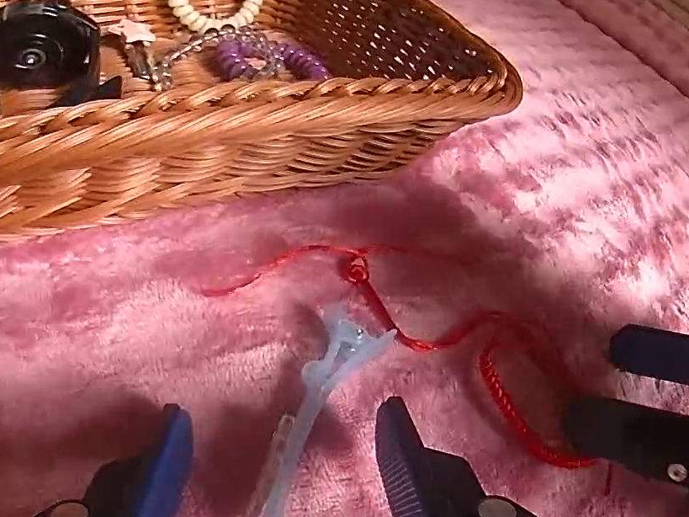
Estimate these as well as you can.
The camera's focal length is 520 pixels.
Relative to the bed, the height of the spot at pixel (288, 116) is 5.5 cm.
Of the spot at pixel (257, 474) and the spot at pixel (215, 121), the spot at pixel (257, 474) is lower.
